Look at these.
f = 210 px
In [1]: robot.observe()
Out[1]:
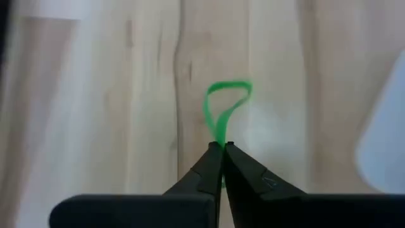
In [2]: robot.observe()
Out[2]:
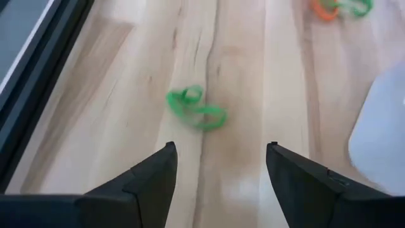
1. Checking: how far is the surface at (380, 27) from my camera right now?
24.6 cm
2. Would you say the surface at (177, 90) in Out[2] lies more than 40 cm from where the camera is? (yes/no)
No
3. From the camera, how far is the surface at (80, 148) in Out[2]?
16.0 cm
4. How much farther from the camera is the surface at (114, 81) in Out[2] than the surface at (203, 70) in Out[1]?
2.4 cm
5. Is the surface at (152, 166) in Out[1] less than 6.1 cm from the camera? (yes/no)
No
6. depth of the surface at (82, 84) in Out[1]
15.5 cm
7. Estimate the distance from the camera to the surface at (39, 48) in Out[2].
17.2 cm
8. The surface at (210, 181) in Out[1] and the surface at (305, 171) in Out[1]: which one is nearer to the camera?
The surface at (210, 181) in Out[1]
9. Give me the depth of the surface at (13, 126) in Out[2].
14.7 cm
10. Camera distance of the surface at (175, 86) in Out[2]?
18.8 cm
